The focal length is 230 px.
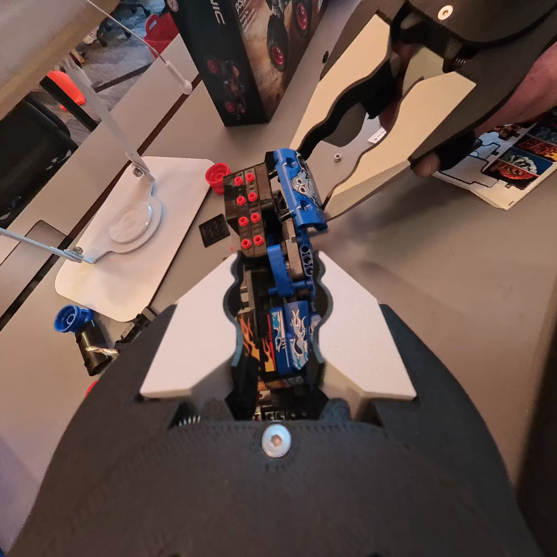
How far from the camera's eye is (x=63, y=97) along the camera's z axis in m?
1.37

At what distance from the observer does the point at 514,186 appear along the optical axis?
0.19 meters

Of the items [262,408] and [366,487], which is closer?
[366,487]

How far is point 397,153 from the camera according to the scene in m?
0.13

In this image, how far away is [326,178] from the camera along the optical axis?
251 mm

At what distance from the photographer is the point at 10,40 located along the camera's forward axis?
142 mm

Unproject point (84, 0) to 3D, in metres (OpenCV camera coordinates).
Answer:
(-0.135, -0.193, 0.162)

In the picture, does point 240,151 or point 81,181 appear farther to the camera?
point 81,181

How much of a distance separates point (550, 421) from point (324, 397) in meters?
0.12

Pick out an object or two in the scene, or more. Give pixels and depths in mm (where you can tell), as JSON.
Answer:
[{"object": "product box", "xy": [241, 54], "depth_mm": 244}, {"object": "truck model", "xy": [271, 271]}, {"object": "sticker sheet", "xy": [518, 156], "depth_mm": 199}, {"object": "grey table", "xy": [422, 301], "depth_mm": 181}]

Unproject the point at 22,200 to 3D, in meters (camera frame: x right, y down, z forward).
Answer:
(-1.106, -0.338, 1.010)

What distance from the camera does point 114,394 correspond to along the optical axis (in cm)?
6.2

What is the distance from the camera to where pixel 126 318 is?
0.821ft

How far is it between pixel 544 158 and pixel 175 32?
2580mm

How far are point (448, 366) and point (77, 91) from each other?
348.0 cm

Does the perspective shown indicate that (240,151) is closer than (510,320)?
No

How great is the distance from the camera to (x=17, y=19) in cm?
14.1

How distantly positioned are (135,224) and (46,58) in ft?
0.51
